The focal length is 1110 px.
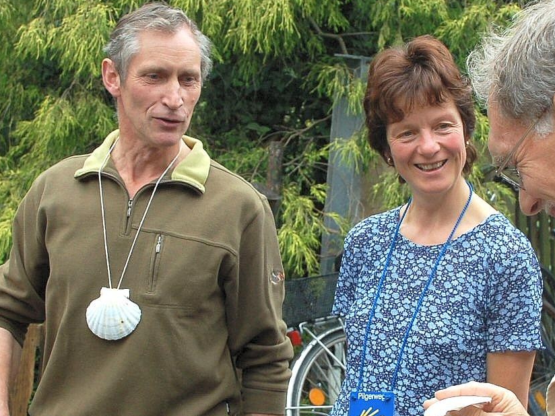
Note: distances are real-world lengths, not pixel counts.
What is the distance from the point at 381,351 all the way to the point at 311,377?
8.46 ft

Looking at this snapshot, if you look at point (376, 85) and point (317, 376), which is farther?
point (317, 376)

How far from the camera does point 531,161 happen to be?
1.71 metres

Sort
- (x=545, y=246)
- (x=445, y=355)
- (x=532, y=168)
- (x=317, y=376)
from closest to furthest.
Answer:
(x=532, y=168)
(x=445, y=355)
(x=317, y=376)
(x=545, y=246)

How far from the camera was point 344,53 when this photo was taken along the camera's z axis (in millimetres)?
5576

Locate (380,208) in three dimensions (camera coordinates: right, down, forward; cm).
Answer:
(49, 0, 533)

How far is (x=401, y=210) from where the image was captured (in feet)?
9.65

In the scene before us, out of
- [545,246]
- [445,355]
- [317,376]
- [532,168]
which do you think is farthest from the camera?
[545,246]

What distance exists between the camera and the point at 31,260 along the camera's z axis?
291 cm

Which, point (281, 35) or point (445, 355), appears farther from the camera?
point (281, 35)

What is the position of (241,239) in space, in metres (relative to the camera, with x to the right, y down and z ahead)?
(-0.09, 0.08, 2.81)

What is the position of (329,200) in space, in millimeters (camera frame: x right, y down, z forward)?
(253, -34, 5443)

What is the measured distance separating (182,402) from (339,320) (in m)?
2.58

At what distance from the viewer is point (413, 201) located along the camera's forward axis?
2.92 meters

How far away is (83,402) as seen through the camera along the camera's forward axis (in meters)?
2.70

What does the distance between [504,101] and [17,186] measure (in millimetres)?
4055

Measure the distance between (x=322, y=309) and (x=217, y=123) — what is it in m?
1.27

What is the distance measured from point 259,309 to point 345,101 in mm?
2714

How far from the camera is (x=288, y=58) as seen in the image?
571 cm

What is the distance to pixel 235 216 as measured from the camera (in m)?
2.80

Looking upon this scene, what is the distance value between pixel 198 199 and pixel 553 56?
133cm

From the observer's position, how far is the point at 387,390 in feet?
8.68

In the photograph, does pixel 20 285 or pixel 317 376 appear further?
pixel 317 376
